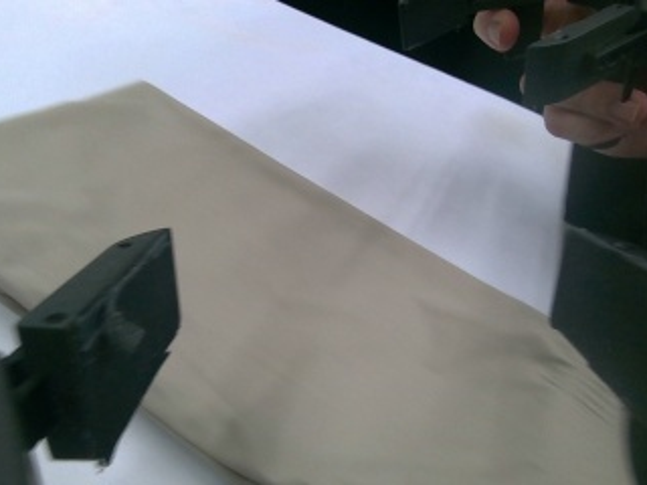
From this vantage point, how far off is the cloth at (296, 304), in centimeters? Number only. 21.8
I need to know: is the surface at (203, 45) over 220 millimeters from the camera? Yep
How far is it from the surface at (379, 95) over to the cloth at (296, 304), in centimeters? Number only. 26.7
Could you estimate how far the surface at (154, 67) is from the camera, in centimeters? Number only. 35.0
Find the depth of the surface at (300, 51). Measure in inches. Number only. 17.3
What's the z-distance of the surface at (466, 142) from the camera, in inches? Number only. 15.5
